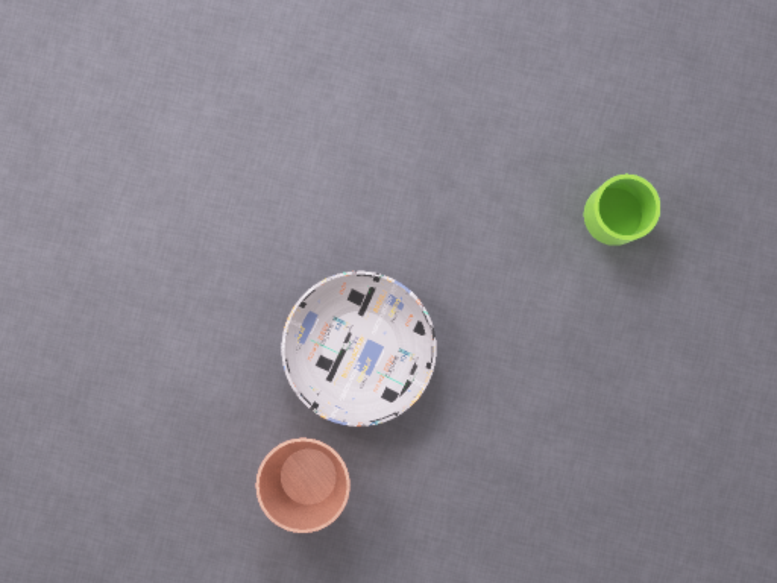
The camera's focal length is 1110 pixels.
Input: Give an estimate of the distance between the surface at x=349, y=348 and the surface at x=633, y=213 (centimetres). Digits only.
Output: 32.8
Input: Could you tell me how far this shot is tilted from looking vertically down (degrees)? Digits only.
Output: 3
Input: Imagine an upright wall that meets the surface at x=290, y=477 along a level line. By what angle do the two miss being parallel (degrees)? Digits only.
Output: 89
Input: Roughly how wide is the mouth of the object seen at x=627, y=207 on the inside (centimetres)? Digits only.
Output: 5.7
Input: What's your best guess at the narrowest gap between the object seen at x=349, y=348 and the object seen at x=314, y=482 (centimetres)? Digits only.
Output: 2.5
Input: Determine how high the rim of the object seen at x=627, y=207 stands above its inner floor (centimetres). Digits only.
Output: 5.9
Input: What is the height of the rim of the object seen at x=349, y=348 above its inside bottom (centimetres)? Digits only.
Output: 4.4
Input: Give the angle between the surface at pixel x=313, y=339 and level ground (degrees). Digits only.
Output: 35
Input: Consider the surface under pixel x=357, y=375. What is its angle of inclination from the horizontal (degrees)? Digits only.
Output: 0
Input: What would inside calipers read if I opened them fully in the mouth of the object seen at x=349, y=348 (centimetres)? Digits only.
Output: 14.9
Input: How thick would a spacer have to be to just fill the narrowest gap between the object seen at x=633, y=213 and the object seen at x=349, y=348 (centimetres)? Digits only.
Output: 19.1
